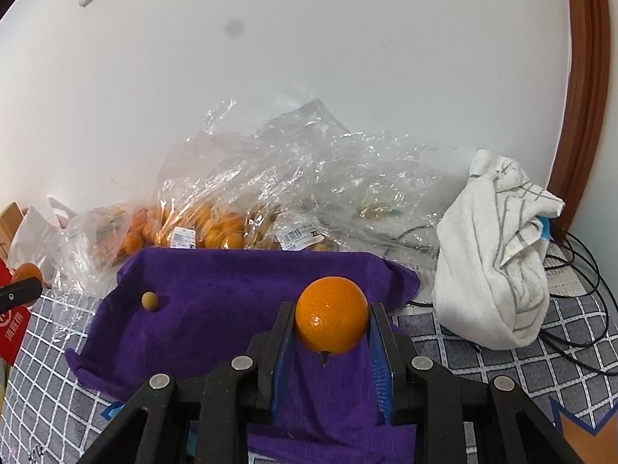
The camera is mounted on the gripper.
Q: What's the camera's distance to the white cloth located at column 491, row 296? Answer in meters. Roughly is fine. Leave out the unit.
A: 0.21
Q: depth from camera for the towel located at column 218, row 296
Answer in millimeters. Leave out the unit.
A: 310
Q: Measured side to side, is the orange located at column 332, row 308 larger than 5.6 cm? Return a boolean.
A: false
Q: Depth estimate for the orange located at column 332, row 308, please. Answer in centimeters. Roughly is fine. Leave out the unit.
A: 10
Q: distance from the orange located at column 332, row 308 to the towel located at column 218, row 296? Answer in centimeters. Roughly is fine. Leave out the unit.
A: 25
